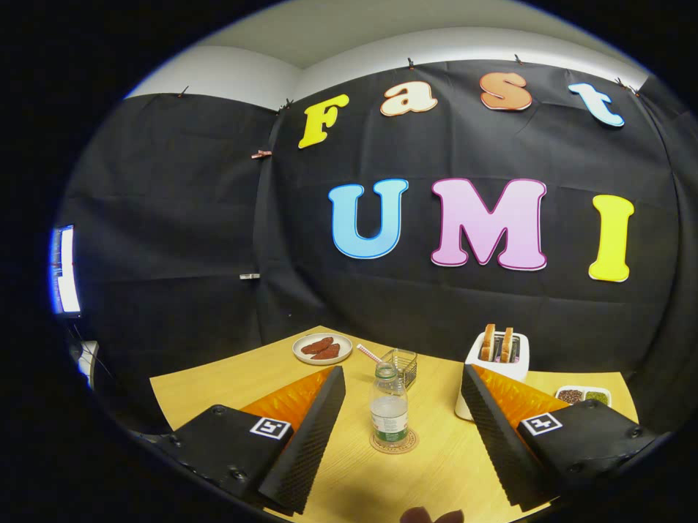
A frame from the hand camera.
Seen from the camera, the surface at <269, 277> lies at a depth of 118.2 cm.
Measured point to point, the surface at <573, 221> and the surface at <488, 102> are 53.7 cm apart.
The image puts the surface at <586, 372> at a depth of 37.6 cm.
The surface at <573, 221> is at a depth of 42.8 cm.
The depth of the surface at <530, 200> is 50.0 cm.
